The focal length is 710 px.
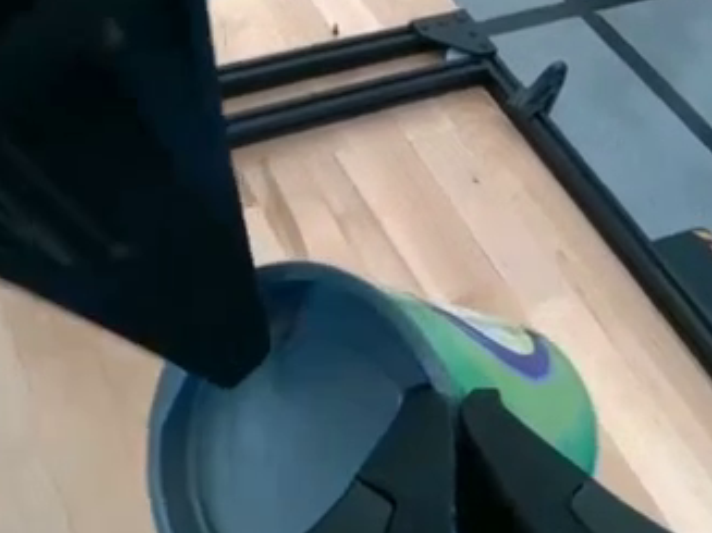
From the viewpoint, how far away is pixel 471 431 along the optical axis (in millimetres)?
83

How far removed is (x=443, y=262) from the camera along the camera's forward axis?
531 millimetres

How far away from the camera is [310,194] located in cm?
55.5

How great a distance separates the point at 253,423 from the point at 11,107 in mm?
76

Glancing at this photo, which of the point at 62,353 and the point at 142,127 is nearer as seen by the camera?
the point at 142,127

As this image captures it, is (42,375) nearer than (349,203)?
Yes

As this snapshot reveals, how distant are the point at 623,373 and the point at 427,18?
0.369 meters

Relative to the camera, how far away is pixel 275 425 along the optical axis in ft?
0.443

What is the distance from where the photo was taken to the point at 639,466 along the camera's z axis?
45.4cm

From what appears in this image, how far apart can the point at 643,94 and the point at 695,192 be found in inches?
14.31

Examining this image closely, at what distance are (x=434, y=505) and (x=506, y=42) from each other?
7.089ft

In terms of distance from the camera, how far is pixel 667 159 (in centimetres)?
187.6

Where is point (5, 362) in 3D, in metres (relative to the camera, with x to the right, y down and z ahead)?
(-0.221, 0.061, 0.449)

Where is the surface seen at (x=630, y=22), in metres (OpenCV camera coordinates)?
(0.862, -0.764, 2.202)

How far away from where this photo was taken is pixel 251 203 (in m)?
0.544

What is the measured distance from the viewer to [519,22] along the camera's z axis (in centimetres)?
213.2

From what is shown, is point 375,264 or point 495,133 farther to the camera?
point 495,133
